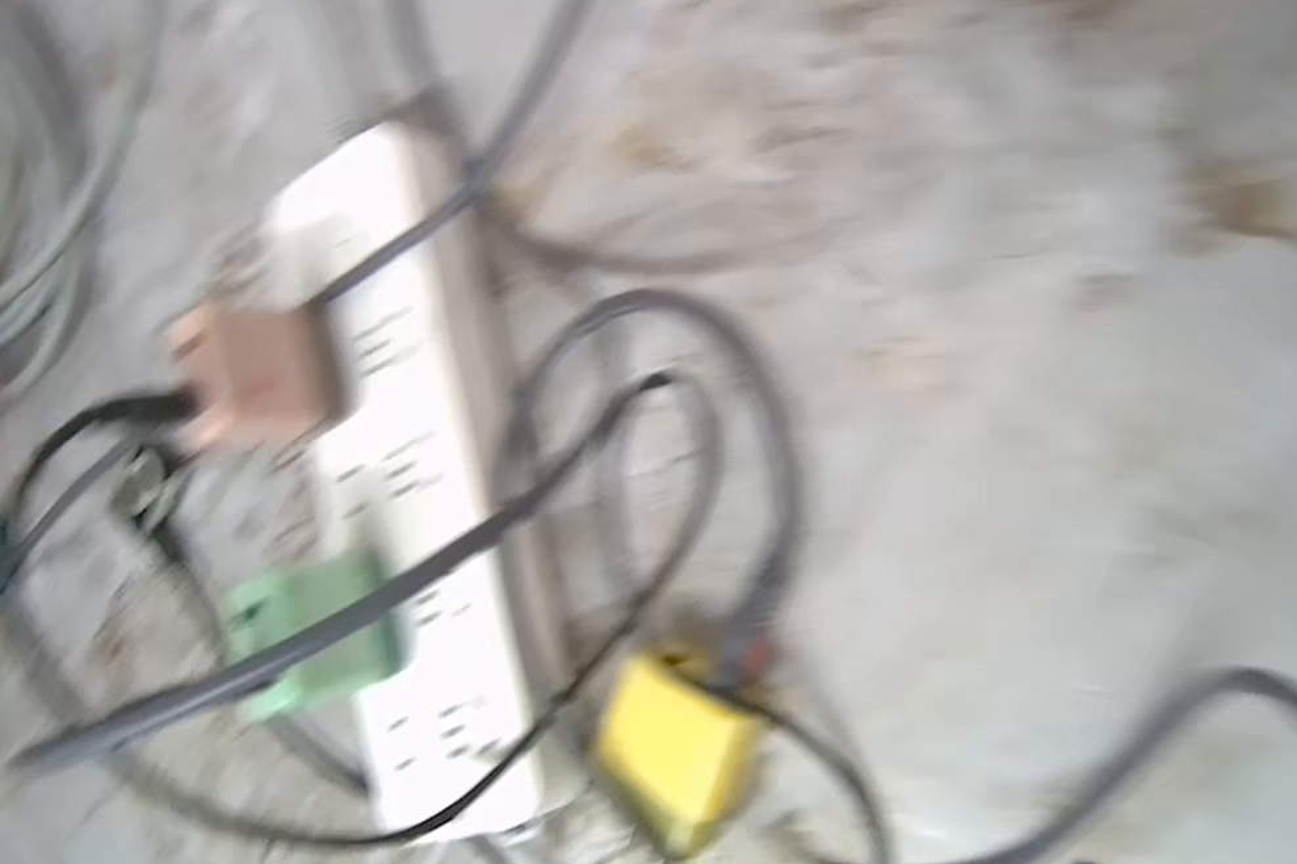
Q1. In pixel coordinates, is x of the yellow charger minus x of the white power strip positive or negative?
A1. positive

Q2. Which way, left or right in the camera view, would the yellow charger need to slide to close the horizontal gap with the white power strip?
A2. left

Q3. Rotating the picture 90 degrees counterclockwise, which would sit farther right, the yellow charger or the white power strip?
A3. the yellow charger

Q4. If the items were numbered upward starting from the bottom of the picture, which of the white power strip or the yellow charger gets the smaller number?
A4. the yellow charger

